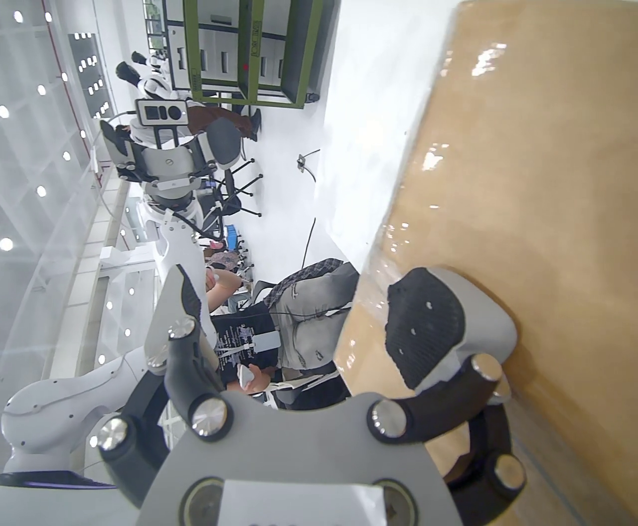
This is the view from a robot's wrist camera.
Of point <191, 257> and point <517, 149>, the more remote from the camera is point <191, 257>.
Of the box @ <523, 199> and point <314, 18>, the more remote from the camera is point <314, 18>.
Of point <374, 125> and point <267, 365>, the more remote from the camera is point <267, 365>.
